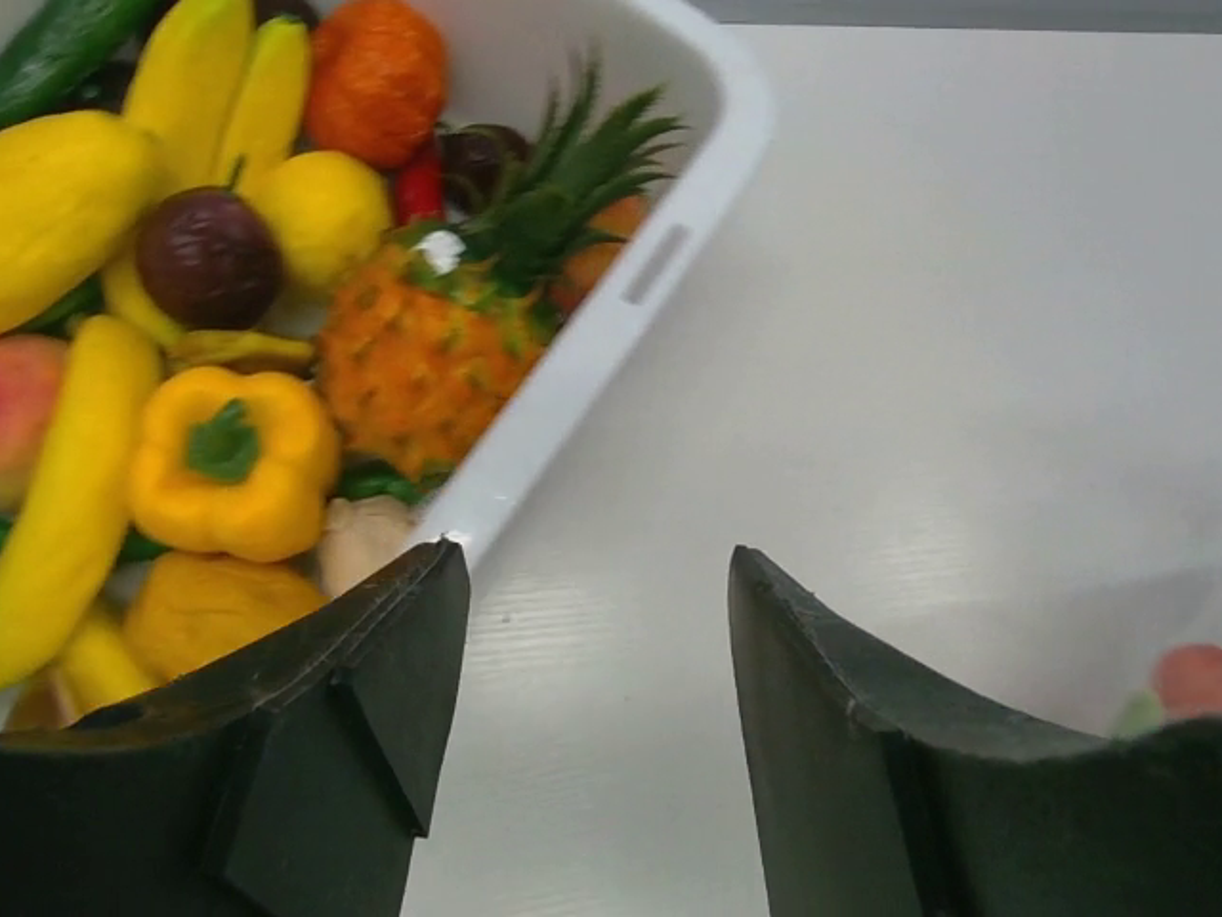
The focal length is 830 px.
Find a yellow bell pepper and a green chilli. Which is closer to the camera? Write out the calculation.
Yellow bell pepper: pixel (231, 459), depth ≈ 30.3 cm
Green chilli: pixel (8, 77), depth ≈ 34.9 cm
Compare the depths: 30.3 < 34.9
Answer: yellow bell pepper
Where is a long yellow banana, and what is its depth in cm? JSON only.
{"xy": [69, 507], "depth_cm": 30.1}
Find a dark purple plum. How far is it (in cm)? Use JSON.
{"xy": [209, 255], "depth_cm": 32.1}
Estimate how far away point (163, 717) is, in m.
0.072
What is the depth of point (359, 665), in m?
0.092
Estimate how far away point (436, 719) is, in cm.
12.7
